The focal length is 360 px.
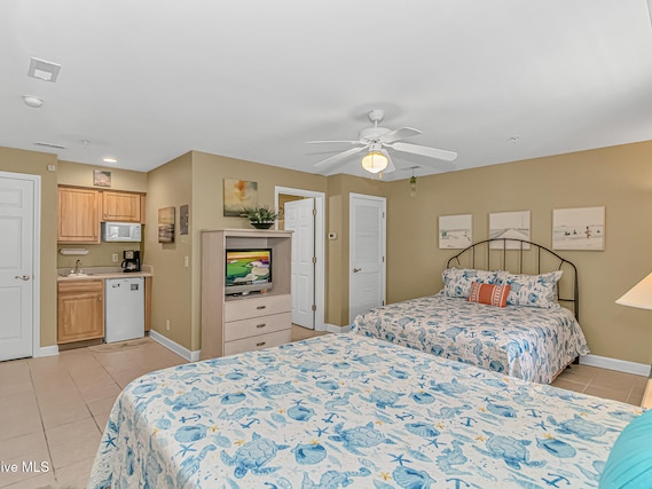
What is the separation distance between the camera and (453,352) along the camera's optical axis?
3.03m

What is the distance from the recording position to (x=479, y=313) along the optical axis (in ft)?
12.3

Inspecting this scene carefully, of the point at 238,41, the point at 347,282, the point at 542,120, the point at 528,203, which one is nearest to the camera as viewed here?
the point at 238,41

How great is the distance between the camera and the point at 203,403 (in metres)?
1.47

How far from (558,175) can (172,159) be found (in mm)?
4755

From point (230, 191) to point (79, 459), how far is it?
3030 millimetres

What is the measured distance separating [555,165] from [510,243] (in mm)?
1050

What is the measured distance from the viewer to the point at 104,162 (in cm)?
469

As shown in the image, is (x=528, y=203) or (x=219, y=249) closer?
(x=219, y=249)

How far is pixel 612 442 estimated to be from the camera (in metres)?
1.24

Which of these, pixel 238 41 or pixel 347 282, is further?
pixel 347 282

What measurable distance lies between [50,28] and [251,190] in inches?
116

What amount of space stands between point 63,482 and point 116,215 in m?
3.87

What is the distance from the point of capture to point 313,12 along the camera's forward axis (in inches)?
67.1

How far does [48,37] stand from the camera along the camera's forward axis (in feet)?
6.11

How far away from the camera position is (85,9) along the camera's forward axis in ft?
5.39

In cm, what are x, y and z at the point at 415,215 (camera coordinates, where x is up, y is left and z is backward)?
(45, -139, -569)

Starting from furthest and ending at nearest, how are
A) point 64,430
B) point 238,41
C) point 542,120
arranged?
point 542,120
point 64,430
point 238,41

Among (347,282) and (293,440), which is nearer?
(293,440)

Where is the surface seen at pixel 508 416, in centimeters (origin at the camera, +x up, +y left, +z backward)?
(-67, -70, -142)

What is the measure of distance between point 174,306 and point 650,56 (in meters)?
4.88

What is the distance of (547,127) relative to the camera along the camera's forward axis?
3.40 m

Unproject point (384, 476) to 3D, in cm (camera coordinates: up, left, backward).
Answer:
(-67, -17, -104)
